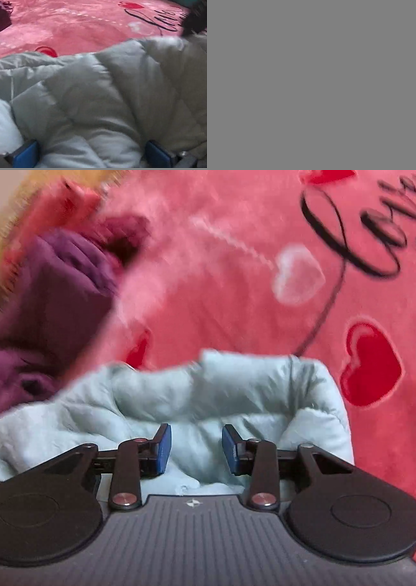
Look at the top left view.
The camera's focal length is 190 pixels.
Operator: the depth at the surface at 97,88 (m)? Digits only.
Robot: 0.149
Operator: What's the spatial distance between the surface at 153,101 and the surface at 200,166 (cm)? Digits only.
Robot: 7.3
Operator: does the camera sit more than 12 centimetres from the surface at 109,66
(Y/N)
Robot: Y.
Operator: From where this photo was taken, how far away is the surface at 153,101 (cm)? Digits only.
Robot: 14.8
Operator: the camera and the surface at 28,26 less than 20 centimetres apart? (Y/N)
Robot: N.
